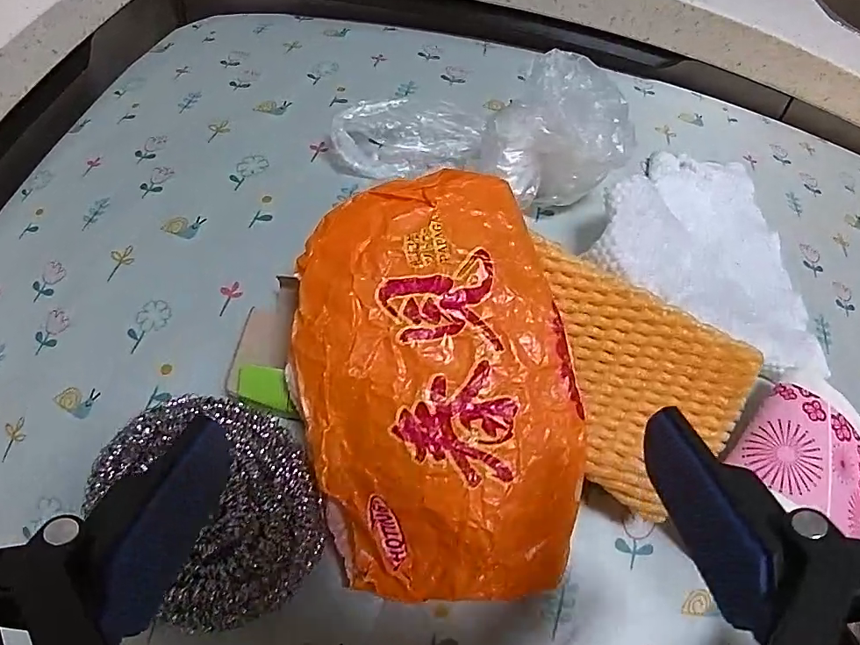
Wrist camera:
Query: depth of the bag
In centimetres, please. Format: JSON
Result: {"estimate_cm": 15.0}
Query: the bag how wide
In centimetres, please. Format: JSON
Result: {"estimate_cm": 8.3}
